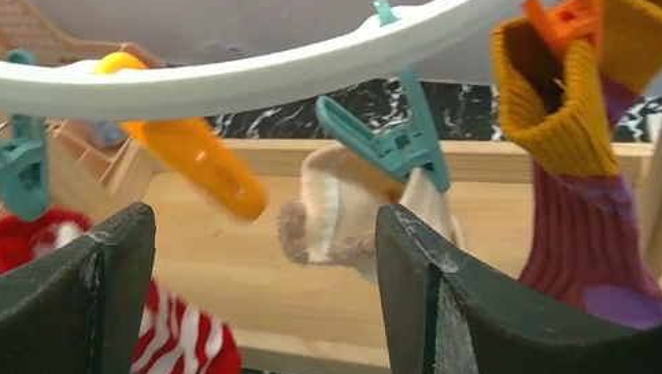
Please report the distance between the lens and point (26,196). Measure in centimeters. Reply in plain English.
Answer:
It's 19.7 cm away.
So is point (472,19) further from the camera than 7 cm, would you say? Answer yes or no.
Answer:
yes
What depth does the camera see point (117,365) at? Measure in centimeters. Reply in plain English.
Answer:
Point (117,365) sits about 11.5 cm away.
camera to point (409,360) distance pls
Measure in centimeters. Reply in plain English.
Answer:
It's roughly 11.1 cm from the lens.
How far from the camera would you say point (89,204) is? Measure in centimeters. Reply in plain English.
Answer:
Depth: 60.7 cm.
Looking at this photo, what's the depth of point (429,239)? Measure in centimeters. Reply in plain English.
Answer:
The camera is 11.3 cm from point (429,239).
